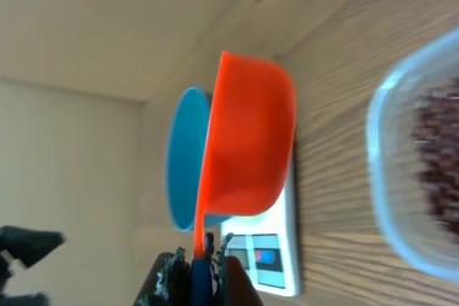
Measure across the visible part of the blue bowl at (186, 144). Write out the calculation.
True size ≈ 16.6 cm
Opposite edges: (175, 224), (195, 87)
Size in pixels = √((195 - 175)² + (224 - 87)²) = 138 px
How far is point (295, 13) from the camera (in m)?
0.466
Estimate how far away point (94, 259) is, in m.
1.142
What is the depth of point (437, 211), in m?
0.215
